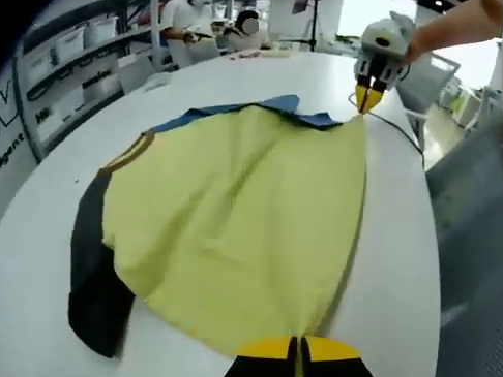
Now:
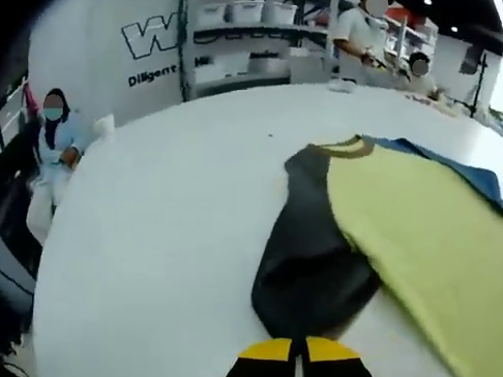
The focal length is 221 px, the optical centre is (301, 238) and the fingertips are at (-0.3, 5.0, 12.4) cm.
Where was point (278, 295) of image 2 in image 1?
[87, 318]
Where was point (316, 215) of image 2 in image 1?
[94, 235]
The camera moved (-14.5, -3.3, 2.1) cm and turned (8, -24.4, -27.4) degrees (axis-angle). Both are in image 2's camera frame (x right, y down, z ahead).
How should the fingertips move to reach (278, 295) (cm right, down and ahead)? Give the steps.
Match in image 1: (87, 318)
Lens distortion: too large to triangulate
Depth ≈ 15.2 cm
Right of the camera = (x - centre x) · depth / focal length = (278 - 301) · 15.2 / 221 = -1.6 cm
Down from the camera = (y - centre y) · depth / focal length = (295 - 238) · 15.2 / 221 = 3.9 cm
From the fingertips = (right, down, depth) - fingertips = (-1.6, 3.9, 15.2) - (-0.3, 5.0, 12.4) = (-1.3, -1.1, 2.8) cm
Between the fingers? no
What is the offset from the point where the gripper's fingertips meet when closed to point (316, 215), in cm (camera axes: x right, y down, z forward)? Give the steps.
Match in image 1: (94, 235)
Lens distortion: too large to triangulate
Depth ≈ 22.1 cm
Right of the camera = (x - centre x) · depth / focal length = (316 - 301) · 22.1 / 221 = 1.5 cm
Down from the camera = (y - centre y) · depth / focal length = (215 - 238) · 22.1 / 221 = -2.3 cm
From the fingertips = (right, down, depth) - fingertips = (1.5, -2.3, 22.1) - (-0.3, 5.0, 12.4) = (1.8, -7.3, 9.7) cm
Between the fingers? no
